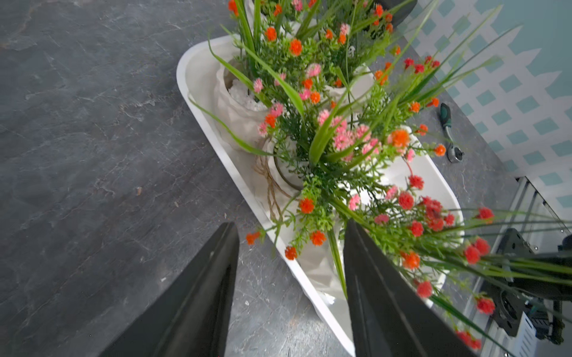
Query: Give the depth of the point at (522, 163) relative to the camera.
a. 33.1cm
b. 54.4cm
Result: b.
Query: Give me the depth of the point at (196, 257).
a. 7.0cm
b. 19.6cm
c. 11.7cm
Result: a.
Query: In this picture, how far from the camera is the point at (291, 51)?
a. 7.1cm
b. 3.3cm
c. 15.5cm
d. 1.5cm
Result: c.
